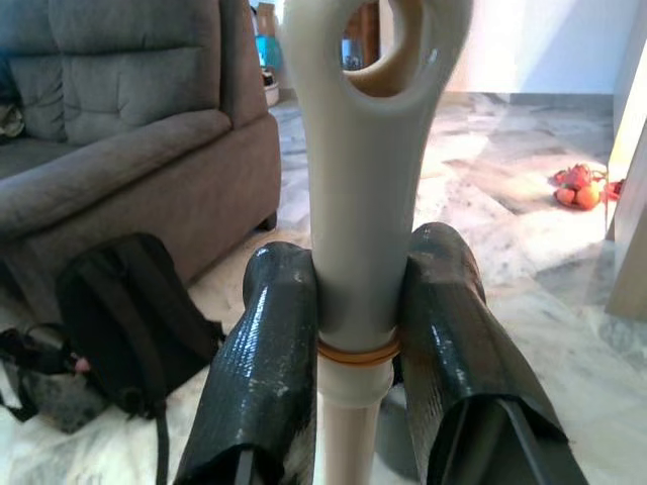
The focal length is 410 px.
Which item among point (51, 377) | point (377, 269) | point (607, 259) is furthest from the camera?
point (607, 259)

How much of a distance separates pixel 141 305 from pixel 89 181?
0.296 metres

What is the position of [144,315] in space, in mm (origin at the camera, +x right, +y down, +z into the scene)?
(-412, 169, 931)

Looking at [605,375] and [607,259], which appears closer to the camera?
[605,375]

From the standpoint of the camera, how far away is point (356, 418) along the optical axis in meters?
0.113

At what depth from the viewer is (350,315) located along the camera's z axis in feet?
0.291

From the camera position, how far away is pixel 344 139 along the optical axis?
0.216 ft

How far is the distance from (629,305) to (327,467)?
117.3 cm

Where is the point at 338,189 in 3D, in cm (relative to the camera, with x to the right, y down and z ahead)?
(0.2, -0.9, 7.3)

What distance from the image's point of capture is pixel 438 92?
0.223ft

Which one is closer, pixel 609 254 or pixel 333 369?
pixel 333 369

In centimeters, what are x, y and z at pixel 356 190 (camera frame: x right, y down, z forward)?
(0.5, -0.9, 7.1)

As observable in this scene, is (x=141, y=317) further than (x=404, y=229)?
Yes

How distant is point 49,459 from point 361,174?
43.46 inches

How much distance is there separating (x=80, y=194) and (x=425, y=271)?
38.75 inches

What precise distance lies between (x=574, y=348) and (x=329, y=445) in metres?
1.073

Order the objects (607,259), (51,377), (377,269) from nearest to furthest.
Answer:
1. (377,269)
2. (51,377)
3. (607,259)

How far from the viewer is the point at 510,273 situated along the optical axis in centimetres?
125.1

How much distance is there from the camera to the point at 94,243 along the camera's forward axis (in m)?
0.923

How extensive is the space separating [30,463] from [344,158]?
44.27 inches

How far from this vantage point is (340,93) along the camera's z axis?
0.199ft

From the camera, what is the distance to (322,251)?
0.083 m

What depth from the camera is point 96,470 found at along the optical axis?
84.2cm
